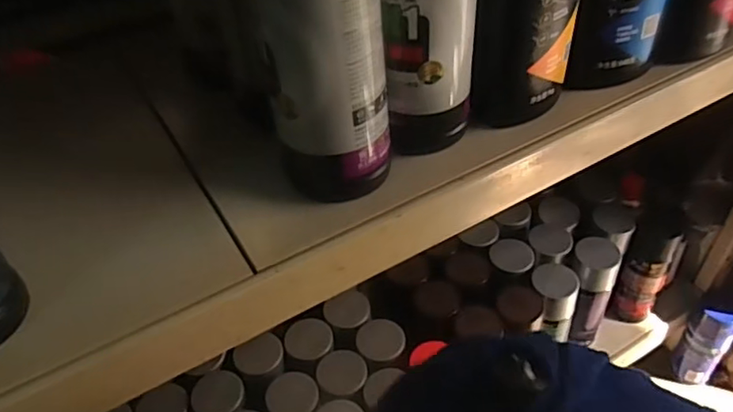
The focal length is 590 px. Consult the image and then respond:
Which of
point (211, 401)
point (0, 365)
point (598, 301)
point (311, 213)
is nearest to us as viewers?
point (0, 365)

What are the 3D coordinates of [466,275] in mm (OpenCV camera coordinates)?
(137, 95, 811)

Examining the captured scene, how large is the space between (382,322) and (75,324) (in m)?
0.448

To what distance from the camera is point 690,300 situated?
3.302ft

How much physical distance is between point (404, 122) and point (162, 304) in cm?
21.7

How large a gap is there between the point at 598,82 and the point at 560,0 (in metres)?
0.112

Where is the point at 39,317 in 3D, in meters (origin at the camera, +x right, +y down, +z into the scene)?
(-0.208, 0.071, 0.377)

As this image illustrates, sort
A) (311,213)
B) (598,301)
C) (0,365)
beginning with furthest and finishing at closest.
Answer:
(598,301) > (311,213) > (0,365)

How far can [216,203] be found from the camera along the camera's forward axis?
444 mm

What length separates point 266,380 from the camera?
717mm

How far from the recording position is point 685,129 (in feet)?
2.850

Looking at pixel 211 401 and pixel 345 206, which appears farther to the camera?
pixel 211 401

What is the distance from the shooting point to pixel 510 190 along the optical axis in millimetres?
471

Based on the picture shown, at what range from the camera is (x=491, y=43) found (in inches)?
17.75

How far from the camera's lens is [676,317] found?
3.358ft

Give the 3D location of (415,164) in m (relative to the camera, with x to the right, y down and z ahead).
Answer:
(0.039, -0.032, 0.464)

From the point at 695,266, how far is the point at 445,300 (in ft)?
1.554

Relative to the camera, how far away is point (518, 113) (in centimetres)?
48.0

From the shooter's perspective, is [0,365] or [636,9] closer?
[0,365]

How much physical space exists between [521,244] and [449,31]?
0.496 metres

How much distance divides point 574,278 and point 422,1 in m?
0.532

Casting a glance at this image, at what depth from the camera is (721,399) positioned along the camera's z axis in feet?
3.681
